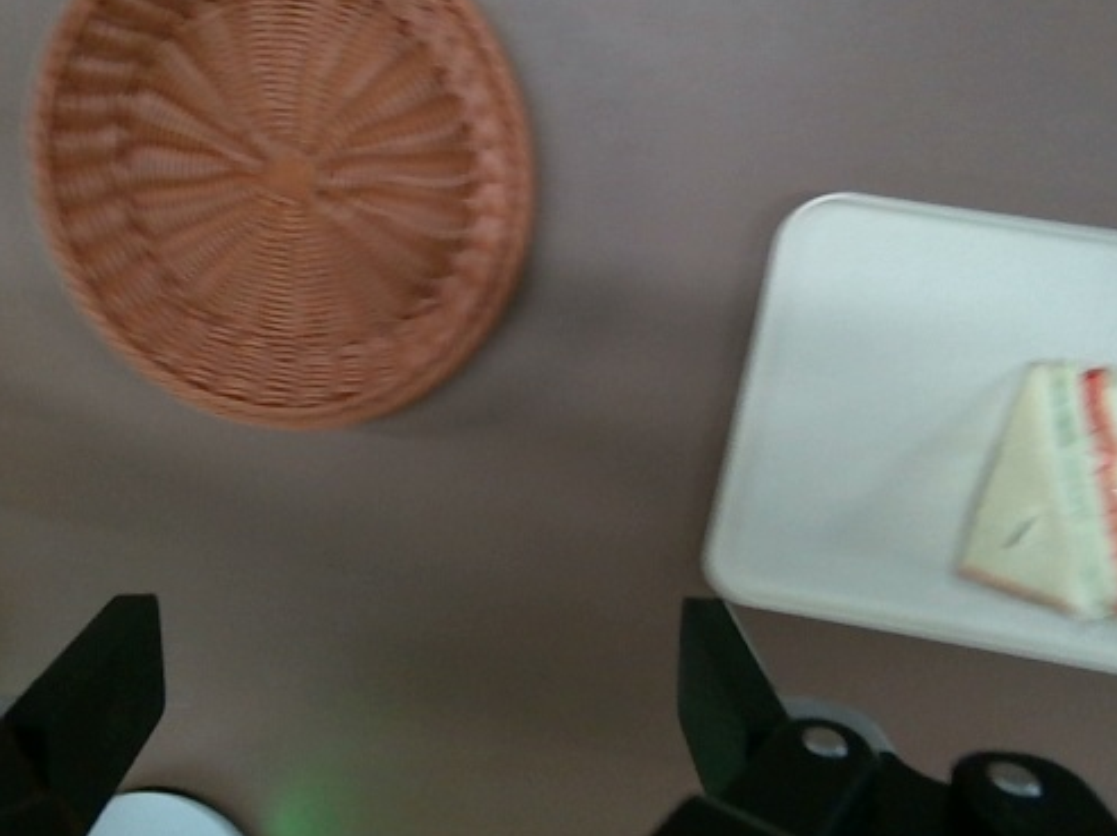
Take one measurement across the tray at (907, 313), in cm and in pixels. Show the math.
Actual size: about 26.9 cm
Edge pixels: (954, 641), (1030, 220)
Apparent size = sqrt((1030 - 954)^2 + (641 - 220)^2) = 428 px
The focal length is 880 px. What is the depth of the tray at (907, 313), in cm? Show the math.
Distance = focal length * actual size / apparent size = 880 * 26.9 / 428 = 55.3 cm
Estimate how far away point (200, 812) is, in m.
0.653
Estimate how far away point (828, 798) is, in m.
0.093
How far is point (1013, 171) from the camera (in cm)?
48.9
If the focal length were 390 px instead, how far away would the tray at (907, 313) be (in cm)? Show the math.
Distance = focal length * actual size / apparent size = 390 * 26.9 / 428 = 24.5 cm
